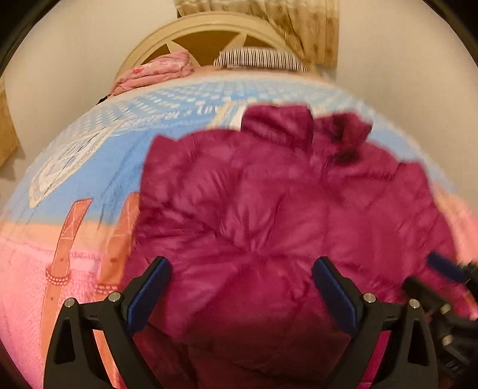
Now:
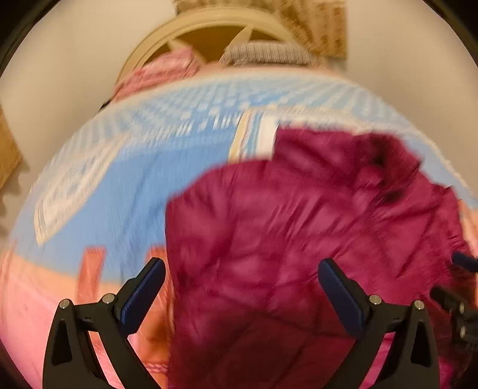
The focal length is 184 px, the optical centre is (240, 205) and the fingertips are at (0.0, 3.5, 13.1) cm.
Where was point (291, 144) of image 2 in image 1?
[254, 118]
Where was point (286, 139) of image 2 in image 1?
[251, 114]
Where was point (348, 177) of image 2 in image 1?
[302, 141]
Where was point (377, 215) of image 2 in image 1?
[332, 173]
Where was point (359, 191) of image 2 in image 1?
[314, 155]
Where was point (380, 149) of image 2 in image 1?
[340, 127]
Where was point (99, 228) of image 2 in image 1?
[89, 185]
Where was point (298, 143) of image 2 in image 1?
[260, 117]
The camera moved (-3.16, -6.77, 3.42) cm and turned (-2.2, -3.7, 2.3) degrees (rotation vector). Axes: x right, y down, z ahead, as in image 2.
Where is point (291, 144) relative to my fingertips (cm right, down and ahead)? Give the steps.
Same point in image 1: (254, 118)
Lens distortion: too large to triangulate
Depth by eye ≈ 21.6 cm
Right of the camera ≈ 6.4 cm
Down from the camera ≈ -7.6 cm
From the fingertips = (right, down, depth) − fingertips = (6.4, -7.6, 21.6) − (0.0, 3.5, 13.1) = (6.4, -11.1, 8.5) cm
Between the fingers? no
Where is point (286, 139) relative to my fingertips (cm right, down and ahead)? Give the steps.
Same point in image 1: (251, 114)
Lens distortion: too large to triangulate
Depth by eye ≈ 21.9 cm
Right of the camera ≈ 5.9 cm
Down from the camera ≈ -8.4 cm
From the fingertips = (right, down, depth) − fingertips = (5.9, -8.4, 21.9) − (0.0, 3.5, 13.1) = (5.9, -11.9, 8.8) cm
Between the fingers? no
